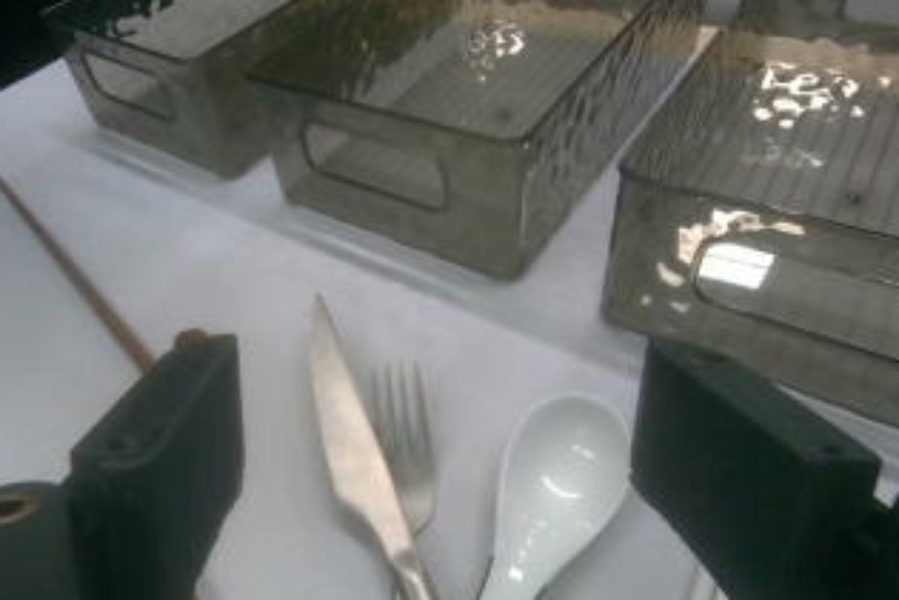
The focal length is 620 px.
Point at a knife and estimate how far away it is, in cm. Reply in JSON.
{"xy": [363, 484], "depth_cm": 21.8}
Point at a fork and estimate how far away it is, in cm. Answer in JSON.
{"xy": [400, 418], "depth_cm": 25.2}
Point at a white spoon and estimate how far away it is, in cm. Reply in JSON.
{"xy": [566, 470], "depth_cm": 21.3}
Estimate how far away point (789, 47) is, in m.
0.37
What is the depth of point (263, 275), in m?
0.32
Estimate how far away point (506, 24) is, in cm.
46.0
